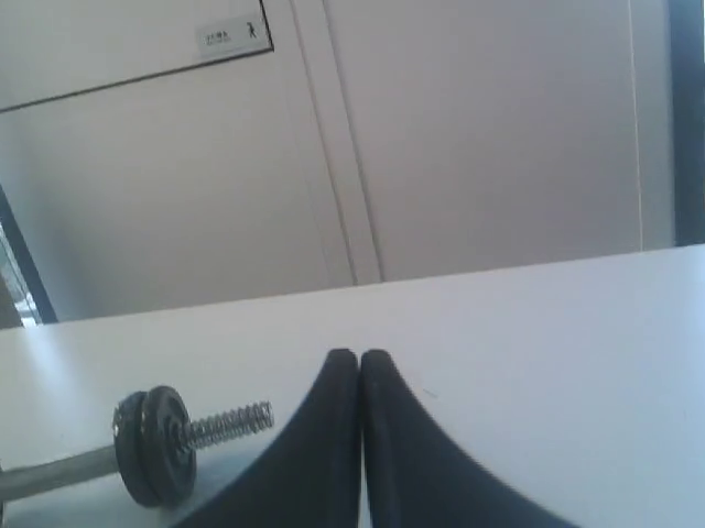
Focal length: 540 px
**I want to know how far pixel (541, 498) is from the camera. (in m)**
0.341 meters

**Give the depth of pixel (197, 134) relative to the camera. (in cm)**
123.5 centimeters

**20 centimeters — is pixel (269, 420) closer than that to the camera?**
no

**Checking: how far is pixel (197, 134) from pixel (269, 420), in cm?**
94.0 centimeters

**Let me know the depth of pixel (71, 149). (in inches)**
50.6 inches

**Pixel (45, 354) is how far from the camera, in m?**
0.793 meters

